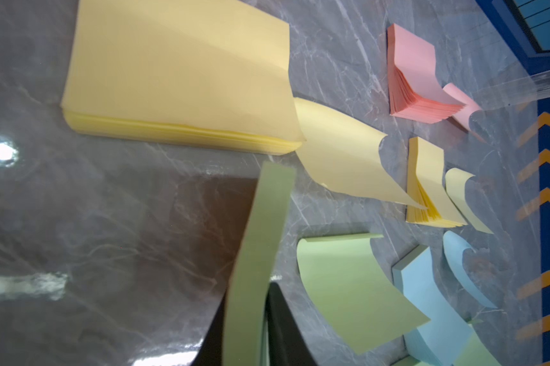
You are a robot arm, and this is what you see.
**Question:** In a re-render with exponential distance fog, which would show weaker contrast, the long yellow page at pixel (181,56) or the green page at pixel (347,276)?
**Answer:** the green page

**Question:** Suppose a detector swapped the horizontal pixel positions of the long yellow page at pixel (181,56) and the green page at pixel (347,276), with x growing rightward. Would the x-value it gives the long yellow page at pixel (181,56) be too small or too large?
**Answer:** too large

**Question:** Would pushing the curled top page at pixel (339,156) toward the long yellow page at pixel (181,56) send it rightward in this image?
**Answer:** no

**Question:** If the gripper must avoid moving toward the curled top page at pixel (339,156), should it shift left or right in the camera image?
**Answer:** left

